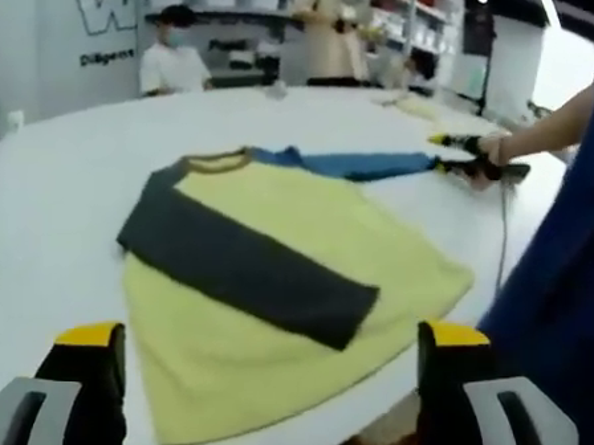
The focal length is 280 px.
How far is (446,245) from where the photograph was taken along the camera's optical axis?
36.2 cm

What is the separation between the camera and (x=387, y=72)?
2.136 m

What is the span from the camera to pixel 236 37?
2417mm

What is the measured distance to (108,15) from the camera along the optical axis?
158.8cm

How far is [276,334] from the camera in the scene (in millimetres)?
233

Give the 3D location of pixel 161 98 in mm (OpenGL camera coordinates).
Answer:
(-529, 483, -934)

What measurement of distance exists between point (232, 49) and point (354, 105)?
2.136 meters

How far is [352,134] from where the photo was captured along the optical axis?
28.03 inches

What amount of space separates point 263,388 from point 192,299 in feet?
0.358

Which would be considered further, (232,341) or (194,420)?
(232,341)

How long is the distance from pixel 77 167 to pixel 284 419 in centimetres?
57.2

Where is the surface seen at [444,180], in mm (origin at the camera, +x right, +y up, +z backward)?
(320, 83, -543)

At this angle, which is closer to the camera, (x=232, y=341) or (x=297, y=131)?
(x=232, y=341)

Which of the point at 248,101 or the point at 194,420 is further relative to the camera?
the point at 248,101

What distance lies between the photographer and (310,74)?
1448mm

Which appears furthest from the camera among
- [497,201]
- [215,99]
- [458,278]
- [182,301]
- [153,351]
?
[215,99]

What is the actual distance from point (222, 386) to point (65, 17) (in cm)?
297.6

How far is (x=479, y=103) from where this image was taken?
5.434ft

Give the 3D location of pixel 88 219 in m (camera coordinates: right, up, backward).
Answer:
(-0.295, -0.001, -0.320)

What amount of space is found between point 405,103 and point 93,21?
2672mm

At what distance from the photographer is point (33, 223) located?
0.947ft

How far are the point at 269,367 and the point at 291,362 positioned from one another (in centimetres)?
1.8

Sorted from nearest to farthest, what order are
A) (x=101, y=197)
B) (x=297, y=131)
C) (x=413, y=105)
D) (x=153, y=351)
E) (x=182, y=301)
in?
1. (x=153, y=351)
2. (x=182, y=301)
3. (x=101, y=197)
4. (x=297, y=131)
5. (x=413, y=105)
